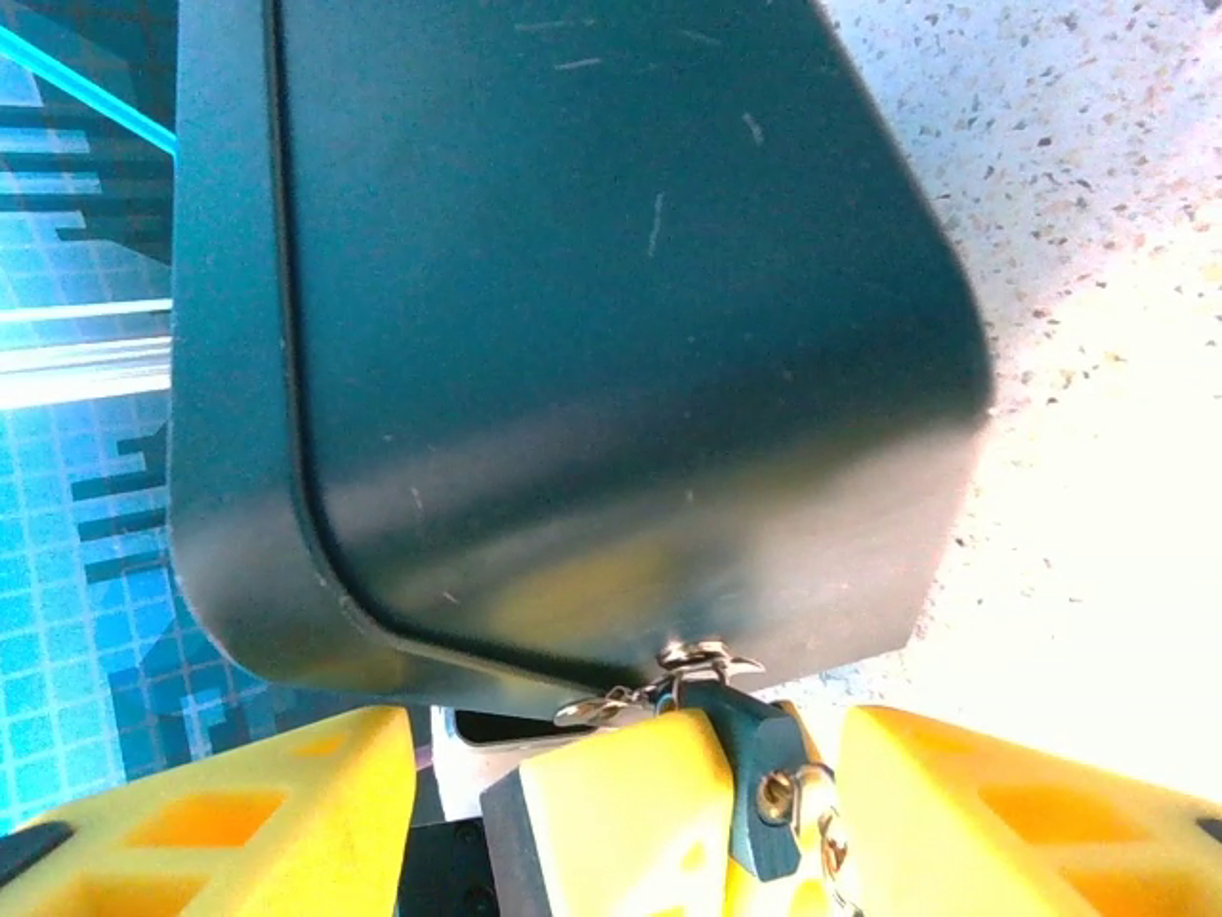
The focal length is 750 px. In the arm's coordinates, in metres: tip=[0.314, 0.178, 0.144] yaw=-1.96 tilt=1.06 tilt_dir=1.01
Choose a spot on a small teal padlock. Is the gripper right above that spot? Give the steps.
Small teal padlock: pixel (762, 774)
Where the gripper would land: (1183, 528)
Gap right in the picture ~ -0.001 m
Gap up in the picture ~ -0.016 m
Picture right, in the arm's axes = (cos(yaw), sin(yaw)) = (cos(-1.96), sin(-1.96)) = (-0.379, -0.925)
Picture up, in the arm's axes = (-sin(yaw), cos(yaw)) = (0.925, -0.379)
Move = gap right * picture right + gap up * picture up = -0.001 * (-0.379, -0.925) + (-0.016) * (0.925, -0.379) = (-0.014, 0.007) m
New position = tip + move = (0.314, 0.178) + (-0.014, 0.007) = (0.300, 0.185) m
Length of the move = sqrt((-0.014)**2 + 0.007**2) = 0.016 m
Lined up (within 0.02 m)? 0.016 < 0.02, so yes
